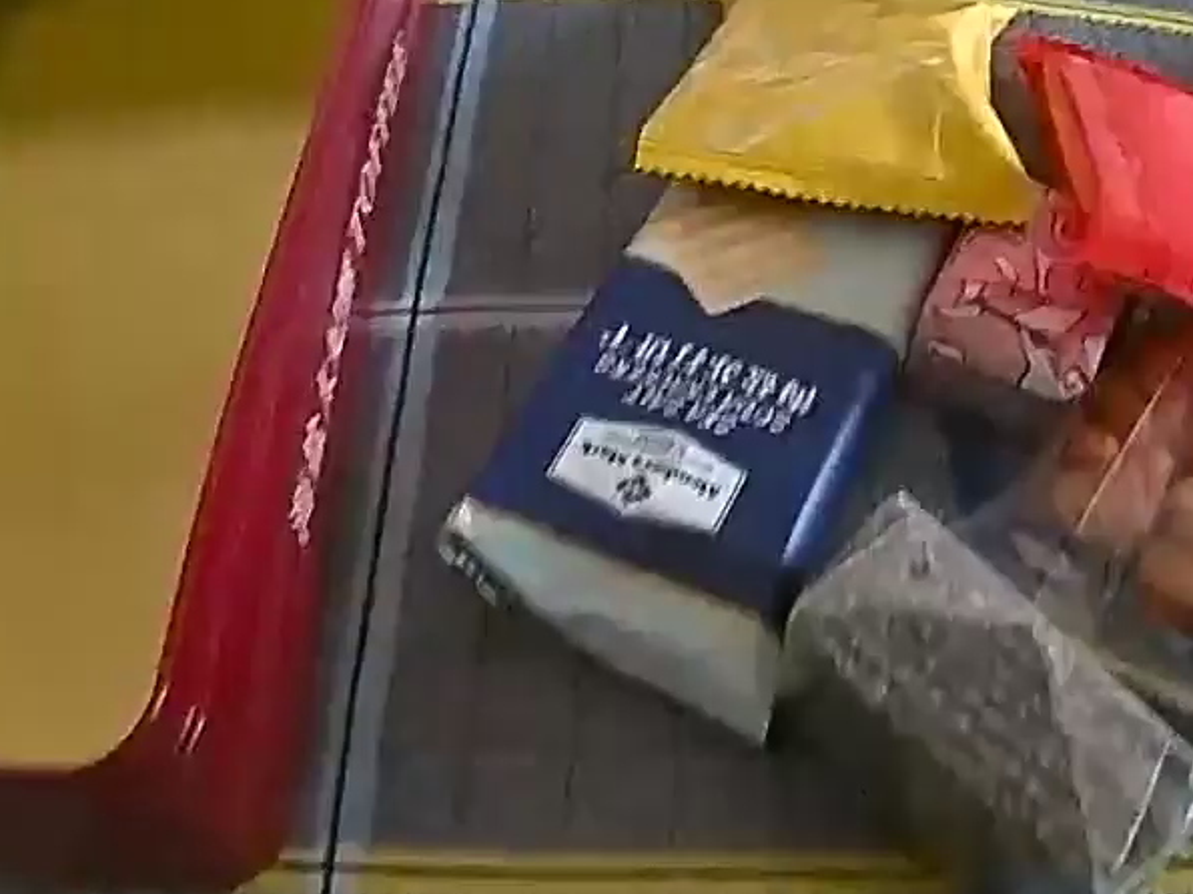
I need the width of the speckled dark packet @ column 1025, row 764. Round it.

3 centimetres

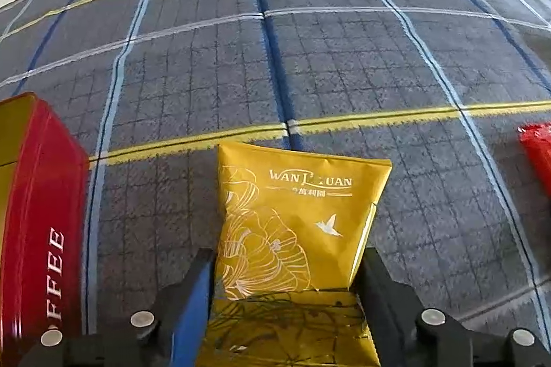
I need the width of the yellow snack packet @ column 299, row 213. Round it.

5 centimetres

